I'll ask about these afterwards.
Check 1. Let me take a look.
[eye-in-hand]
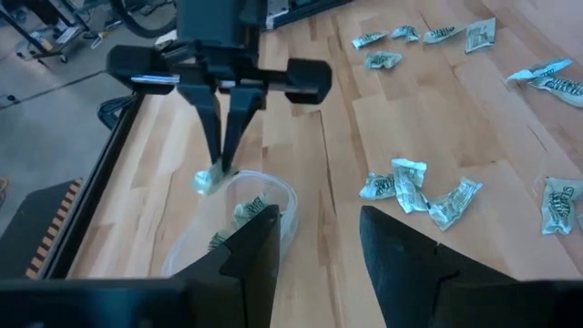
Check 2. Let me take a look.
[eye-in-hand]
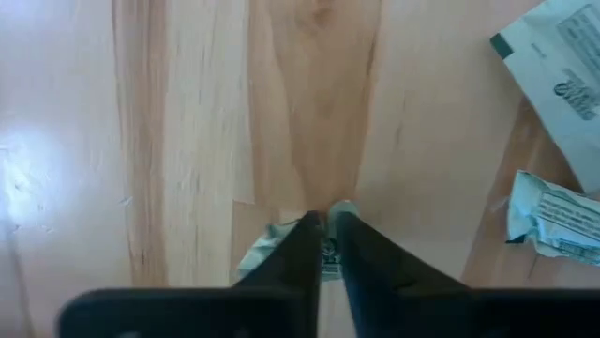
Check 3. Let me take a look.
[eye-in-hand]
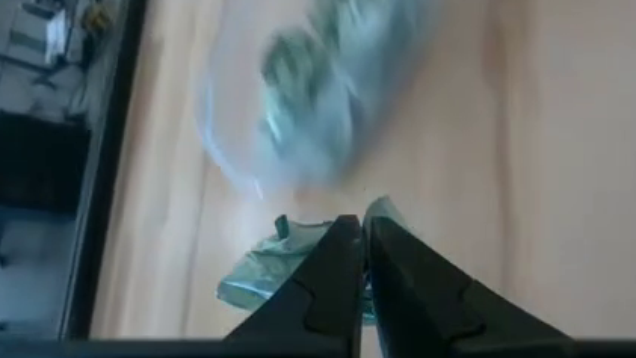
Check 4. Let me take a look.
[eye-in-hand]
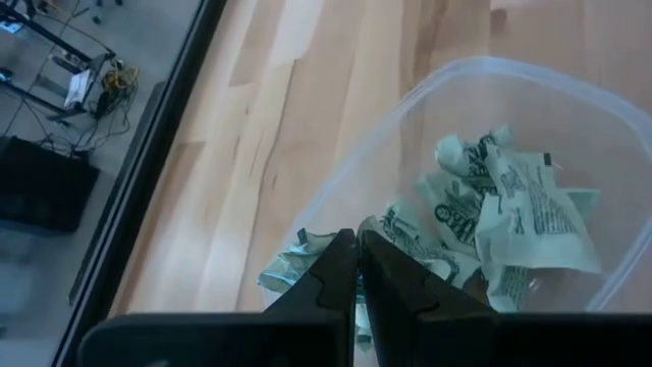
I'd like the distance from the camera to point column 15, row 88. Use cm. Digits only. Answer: 271.9
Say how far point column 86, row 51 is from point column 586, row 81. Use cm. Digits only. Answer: 357.8
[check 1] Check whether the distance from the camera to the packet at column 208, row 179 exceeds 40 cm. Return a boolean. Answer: false
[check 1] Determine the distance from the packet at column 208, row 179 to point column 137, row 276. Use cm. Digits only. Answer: 20.6
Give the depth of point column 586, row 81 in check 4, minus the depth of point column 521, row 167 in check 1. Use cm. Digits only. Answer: -12.1
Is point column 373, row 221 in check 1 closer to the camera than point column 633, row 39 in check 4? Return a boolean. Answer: true
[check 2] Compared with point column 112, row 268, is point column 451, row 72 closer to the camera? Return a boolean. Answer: true
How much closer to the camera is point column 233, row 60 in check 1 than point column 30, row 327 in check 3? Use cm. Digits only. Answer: 243.6
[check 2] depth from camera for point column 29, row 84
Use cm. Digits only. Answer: 10.7
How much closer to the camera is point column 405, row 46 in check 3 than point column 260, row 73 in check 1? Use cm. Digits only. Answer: 3.6
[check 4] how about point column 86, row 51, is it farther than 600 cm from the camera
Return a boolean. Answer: false
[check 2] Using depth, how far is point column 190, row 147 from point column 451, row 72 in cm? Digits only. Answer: 8.7
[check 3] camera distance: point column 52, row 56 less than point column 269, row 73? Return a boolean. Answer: false
